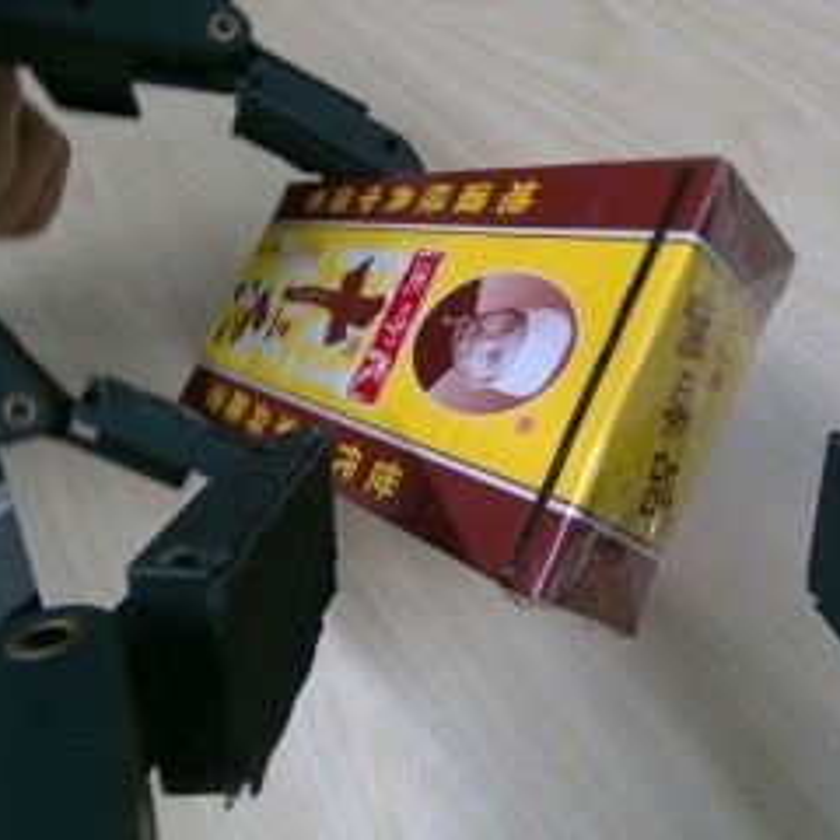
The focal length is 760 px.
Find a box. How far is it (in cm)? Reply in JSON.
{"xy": [502, 320], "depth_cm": 11.0}
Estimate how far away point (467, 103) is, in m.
0.267
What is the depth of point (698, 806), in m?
0.149
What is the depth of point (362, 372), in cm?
12.7
